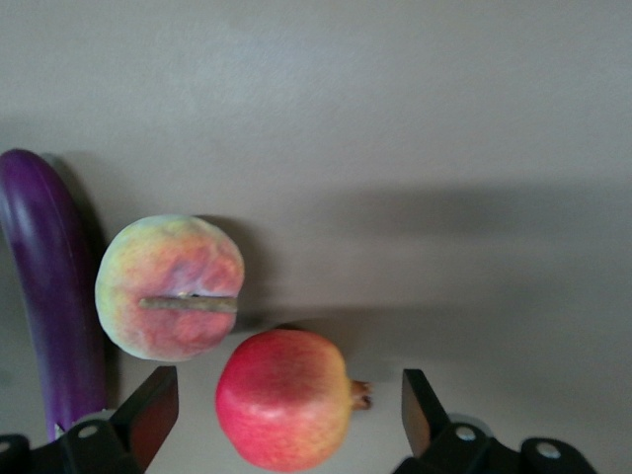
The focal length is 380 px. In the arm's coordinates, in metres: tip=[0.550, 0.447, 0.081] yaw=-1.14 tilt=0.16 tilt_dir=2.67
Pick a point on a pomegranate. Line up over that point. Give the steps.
Pomegranate: pixel (284, 400)
Spot straight below the gripper: (317, 303)
Error right in the picture ~ -0.009 m
Error up in the picture ~ -0.026 m
Picture right, in the arm's axes = (cos(yaw), sin(yaw)) = (cos(-1.14), sin(-1.14)) = (0.418, -0.909)
Picture up, in the arm's axes = (-sin(yaw), cos(yaw)) = (0.909, 0.418)
Move = error right * picture right + error up * picture up = -0.009 * (0.418, -0.909) + (-0.026) * (0.909, 0.418) = (-0.027, -0.003) m
Goal = tip + move = (0.550, 0.447) + (-0.027, -0.003) = (0.523, 0.444) m
Distance to move = sqrt((-0.027)**2 + (-0.003)**2) = 0.027 m
Already lined up (within 0.02 m)? 0.027 >= 0.02, so no
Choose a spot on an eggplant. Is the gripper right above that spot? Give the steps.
Eggplant: pixel (49, 286)
Spot straight below the gripper: (317, 303)
Error right in the picture ~ -0.155 m
Error up in the picture ~ 0.019 m
Picture right, in the arm's axes = (cos(yaw), sin(yaw)) = (cos(-1.14), sin(-1.14)) = (0.418, -0.909)
Picture up, in the arm's axes = (-sin(yaw), cos(yaw)) = (0.909, 0.418)
Move = error right * picture right + error up * picture up = -0.155 * (0.418, -0.909) + 0.019 * (0.909, 0.418) = (-0.048, 0.149) m
Goal = tip + move = (0.550, 0.447) + (-0.048, 0.149) = (0.502, 0.596) m
Distance to move = sqrt((-0.048)**2 + 0.149**2) = 0.157 m
Lined up (within 0.02 m)? 0.157 >= 0.02, so no
